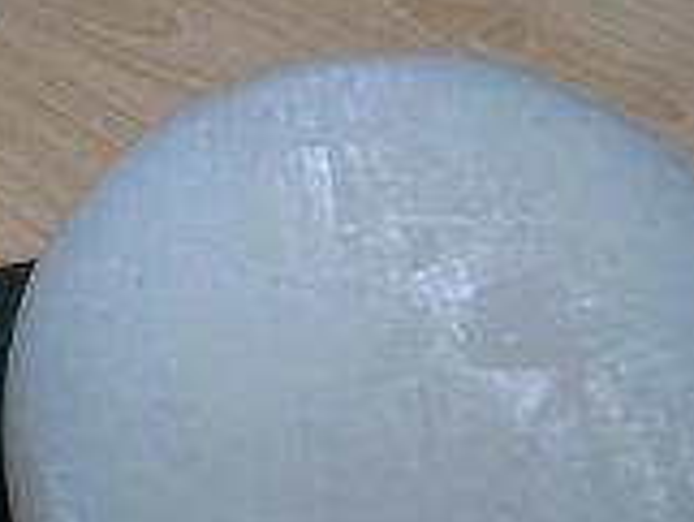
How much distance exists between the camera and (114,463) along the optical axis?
0.069m

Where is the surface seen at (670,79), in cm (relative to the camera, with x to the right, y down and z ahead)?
(9.4, -5.3, 28.0)

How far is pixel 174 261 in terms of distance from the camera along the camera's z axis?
7.4 cm

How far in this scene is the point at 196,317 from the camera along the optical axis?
0.235ft

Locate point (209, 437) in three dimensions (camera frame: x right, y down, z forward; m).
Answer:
(-0.010, 0.013, 0.069)

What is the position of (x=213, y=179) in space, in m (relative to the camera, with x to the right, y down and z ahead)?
(-0.011, -0.007, 0.077)

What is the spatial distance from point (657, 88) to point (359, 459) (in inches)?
9.35

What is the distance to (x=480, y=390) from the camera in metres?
0.070

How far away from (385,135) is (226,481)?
0.101 feet

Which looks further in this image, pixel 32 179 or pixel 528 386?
pixel 32 179

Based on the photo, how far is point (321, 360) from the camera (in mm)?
70

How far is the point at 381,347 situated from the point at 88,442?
0.024 meters

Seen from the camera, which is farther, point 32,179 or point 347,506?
point 32,179

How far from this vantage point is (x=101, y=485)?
69 mm

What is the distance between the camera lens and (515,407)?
70mm

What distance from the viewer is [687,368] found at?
0.073 meters

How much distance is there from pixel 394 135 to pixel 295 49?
0.732 ft

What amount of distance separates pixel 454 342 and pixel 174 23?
0.255 meters

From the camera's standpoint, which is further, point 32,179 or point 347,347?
point 32,179

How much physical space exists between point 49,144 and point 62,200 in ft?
0.075

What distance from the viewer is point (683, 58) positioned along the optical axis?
285mm
